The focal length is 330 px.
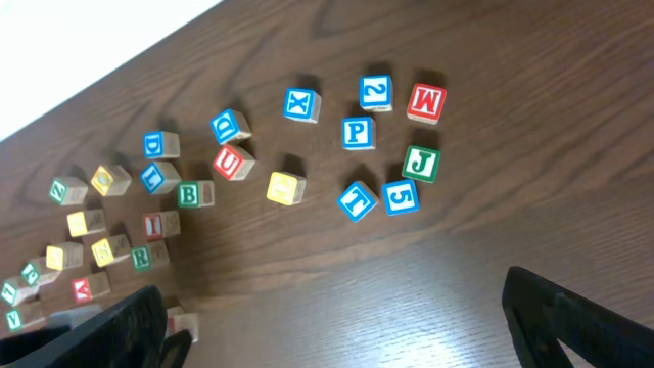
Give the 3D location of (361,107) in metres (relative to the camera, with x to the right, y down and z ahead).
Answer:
(0.041, -0.081, 0.359)

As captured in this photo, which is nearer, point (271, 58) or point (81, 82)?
point (271, 58)

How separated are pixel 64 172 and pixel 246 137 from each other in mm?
310

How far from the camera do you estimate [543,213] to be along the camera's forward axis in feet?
1.021

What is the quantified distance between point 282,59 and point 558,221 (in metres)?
0.330

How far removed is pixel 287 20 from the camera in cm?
38.1

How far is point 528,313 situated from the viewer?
8.3 centimetres

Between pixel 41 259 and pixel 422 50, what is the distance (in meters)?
0.589

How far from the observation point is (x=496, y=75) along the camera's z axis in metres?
0.320

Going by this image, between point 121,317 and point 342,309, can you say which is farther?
point 342,309

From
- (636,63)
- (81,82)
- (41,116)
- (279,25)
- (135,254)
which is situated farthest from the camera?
(41,116)

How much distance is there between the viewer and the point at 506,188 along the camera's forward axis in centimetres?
32.0

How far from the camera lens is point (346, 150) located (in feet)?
1.196

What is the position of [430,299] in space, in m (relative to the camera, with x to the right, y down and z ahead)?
(0.111, 0.121, 0.343)

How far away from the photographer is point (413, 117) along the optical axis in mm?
321

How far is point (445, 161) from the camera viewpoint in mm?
335

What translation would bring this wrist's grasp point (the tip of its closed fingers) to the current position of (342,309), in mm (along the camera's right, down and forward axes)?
(22, 107, 276)

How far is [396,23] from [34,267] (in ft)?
1.909

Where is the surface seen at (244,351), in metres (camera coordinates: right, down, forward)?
(-0.098, 0.209, 0.408)

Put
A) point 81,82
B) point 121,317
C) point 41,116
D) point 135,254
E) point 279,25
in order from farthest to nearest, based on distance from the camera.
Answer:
1. point 41,116
2. point 81,82
3. point 135,254
4. point 279,25
5. point 121,317

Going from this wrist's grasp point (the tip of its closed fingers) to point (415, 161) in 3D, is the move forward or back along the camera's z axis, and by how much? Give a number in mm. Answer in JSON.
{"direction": "forward", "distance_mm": 220}

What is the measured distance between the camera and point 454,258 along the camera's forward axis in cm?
33.5

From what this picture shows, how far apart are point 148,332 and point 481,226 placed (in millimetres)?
315

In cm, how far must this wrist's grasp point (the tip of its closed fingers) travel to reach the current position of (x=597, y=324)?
6.2

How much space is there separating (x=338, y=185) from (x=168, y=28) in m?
0.296

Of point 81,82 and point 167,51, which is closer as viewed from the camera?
point 167,51

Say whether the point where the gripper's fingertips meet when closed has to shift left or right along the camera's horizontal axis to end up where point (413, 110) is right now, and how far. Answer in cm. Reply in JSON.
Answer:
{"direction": "right", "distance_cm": 8.5}
